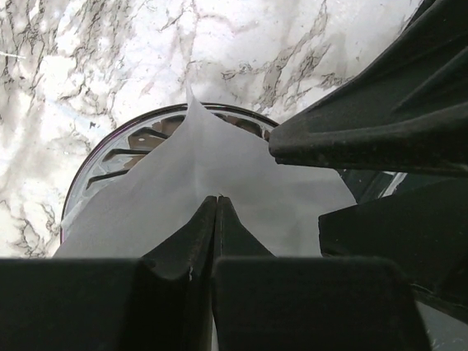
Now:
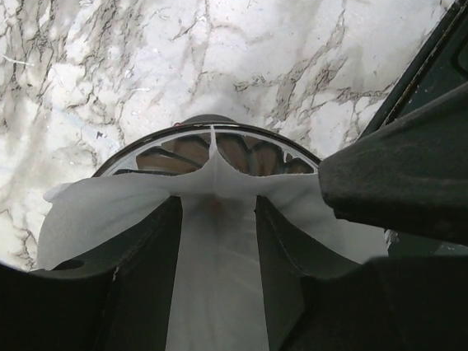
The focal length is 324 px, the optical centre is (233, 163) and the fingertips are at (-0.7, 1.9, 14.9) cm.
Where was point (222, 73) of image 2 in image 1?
[209, 62]
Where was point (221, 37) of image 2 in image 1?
[208, 27]
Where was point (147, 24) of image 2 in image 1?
[135, 15]
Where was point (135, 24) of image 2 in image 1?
[124, 15]
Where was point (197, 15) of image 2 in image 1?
[184, 5]
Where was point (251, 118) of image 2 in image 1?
[239, 105]
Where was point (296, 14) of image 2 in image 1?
[280, 3]
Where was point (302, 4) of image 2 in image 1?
out of view
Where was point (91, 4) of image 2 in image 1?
out of view
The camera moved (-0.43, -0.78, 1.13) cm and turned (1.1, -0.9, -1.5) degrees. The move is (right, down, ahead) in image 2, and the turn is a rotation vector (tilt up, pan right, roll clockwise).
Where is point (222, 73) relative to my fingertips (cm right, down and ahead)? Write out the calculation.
Match in image 1: (209, 62)
Lens distortion: small
With the camera's turn undone = (209, 62) rotated by (-1.1, 0.9, 1.5) degrees = (217, 68)
Disparity in x = 217 - 222 = -5 px, too small to triangulate
Depth by eye ≈ 29.5 cm
Right of the camera = (x - centre x) × depth / focal length = (222 - 233) × 29.5 / 324 = -1.0 cm
Down from the camera = (y - centre y) × depth / focal length = (73 - 163) × 29.5 / 324 = -8.2 cm
Offset = (right, down, depth) - fingertips = (-1.0, -8.2, 29.5) - (-0.7, 1.9, 14.9) = (-0.3, -10.1, 14.6) cm
Would the fingertips close on that exact spot? no
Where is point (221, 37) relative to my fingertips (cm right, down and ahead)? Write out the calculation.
Match in image 1: (208, 27)
Lens distortion: small
With the camera's turn undone = (208, 27) rotated by (-1.1, 0.9, 1.5) degrees = (217, 34)
Disparity in x = 217 - 221 = -4 px, too small to triangulate
Depth by eye ≈ 28.8 cm
Right of the camera = (x - centre x) × depth / focal length = (221 - 233) × 28.8 / 324 = -1.1 cm
Down from the camera = (y - centre y) × depth / focal length = (37 - 163) × 28.8 / 324 = -11.2 cm
Offset = (right, down, depth) - fingertips = (-1.1, -11.2, 28.8) - (-0.7, 1.9, 14.9) = (-0.4, -13.1, 13.9) cm
Would the fingertips close on that exact spot? no
